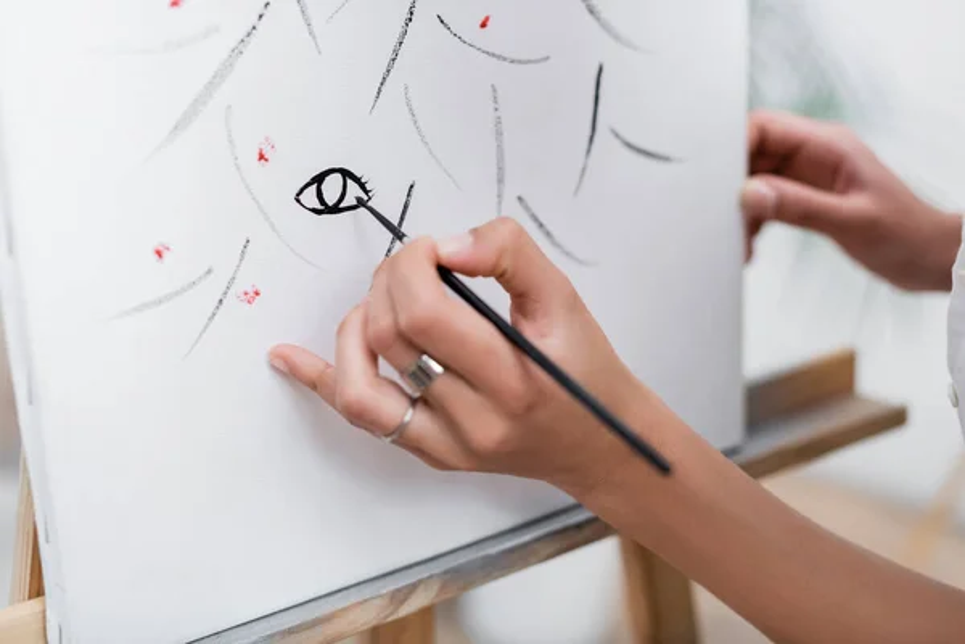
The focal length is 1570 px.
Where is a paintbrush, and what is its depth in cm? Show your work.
Position in the image: (533, 353)
Endpoints: (359, 198), (668, 472)
Apparent size = √((668 - 359)² + (472 - 198)²) = 413 px
True size ≈ 16.5 cm
Depth = focal length × true size / apparent size = 1570 × 16.5 / 413 = 62.7 cm
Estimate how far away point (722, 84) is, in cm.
82.2
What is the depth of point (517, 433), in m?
0.648
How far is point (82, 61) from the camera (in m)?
0.620
